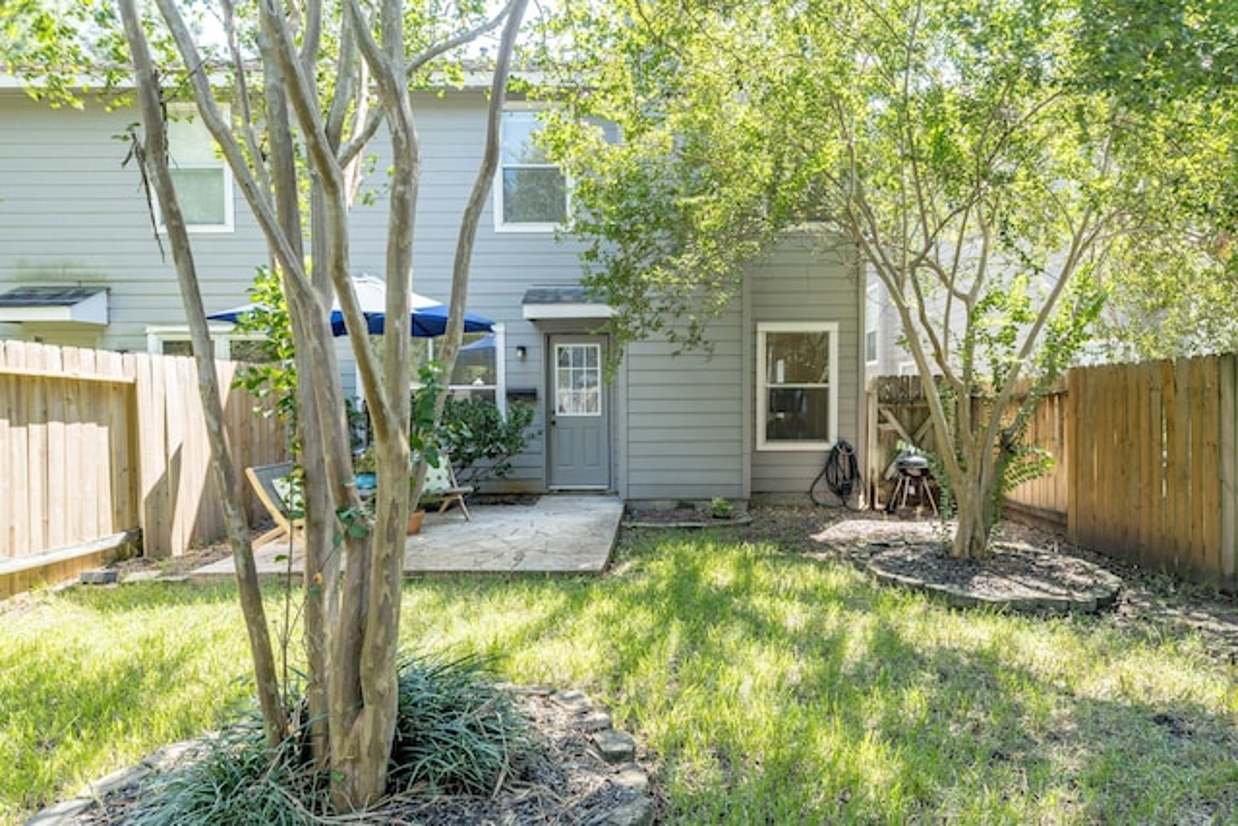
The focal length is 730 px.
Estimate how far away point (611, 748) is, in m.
2.39
